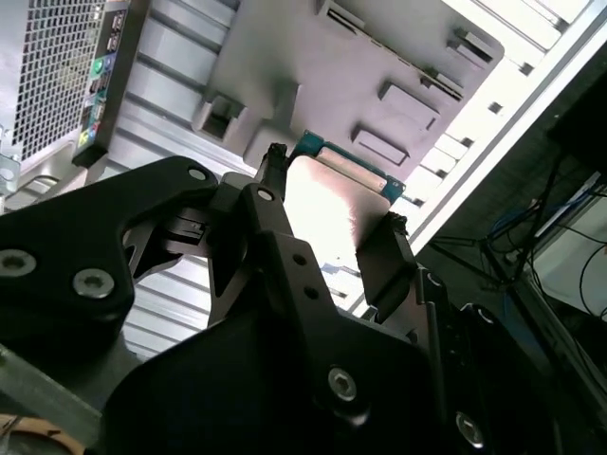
the spot at (16, 154) range from camera	0.24 metres.
farther from lens, the spot at (135, 363) or the spot at (478, 218)	The spot at (478, 218).
the spot at (336, 435) depth value	0.06 metres.
the spot at (383, 124) depth estimate	0.36 metres.
